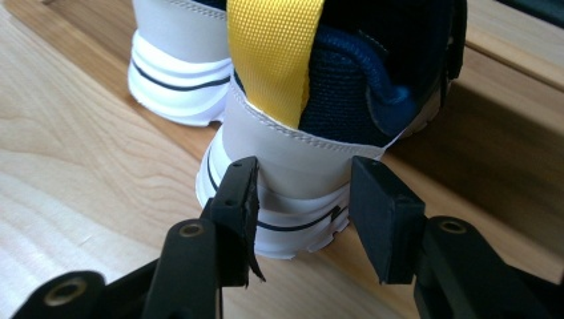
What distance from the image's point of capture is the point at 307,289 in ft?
0.484

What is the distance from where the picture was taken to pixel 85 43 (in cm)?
20.6

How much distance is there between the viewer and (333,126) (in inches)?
3.16

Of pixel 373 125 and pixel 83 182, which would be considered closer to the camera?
pixel 373 125

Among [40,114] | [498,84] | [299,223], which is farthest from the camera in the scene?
[498,84]

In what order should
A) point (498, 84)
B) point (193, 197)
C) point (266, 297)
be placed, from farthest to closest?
point (498, 84)
point (193, 197)
point (266, 297)

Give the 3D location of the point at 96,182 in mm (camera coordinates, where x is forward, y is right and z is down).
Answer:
(169, -109, 14)

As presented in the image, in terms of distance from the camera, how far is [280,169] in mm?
92

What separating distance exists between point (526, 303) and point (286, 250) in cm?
8.4

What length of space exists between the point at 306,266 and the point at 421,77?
0.346 ft

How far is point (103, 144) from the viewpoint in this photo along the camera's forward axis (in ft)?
0.592

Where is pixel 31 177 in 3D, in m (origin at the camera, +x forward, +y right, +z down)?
(0.168, -0.147, 0.011)

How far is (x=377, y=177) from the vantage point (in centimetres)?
8.2

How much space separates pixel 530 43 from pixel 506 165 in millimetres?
135

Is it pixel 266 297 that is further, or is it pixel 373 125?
pixel 266 297

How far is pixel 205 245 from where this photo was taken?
0.061 m

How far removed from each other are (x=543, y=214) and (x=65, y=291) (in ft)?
0.746

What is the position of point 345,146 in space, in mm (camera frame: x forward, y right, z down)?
(86, 19, -4)

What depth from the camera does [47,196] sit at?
0.164m

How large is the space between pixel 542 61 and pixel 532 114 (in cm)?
5.4

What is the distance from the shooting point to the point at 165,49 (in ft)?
0.487

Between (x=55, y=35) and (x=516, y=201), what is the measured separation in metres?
0.331

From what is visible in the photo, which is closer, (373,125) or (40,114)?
(373,125)
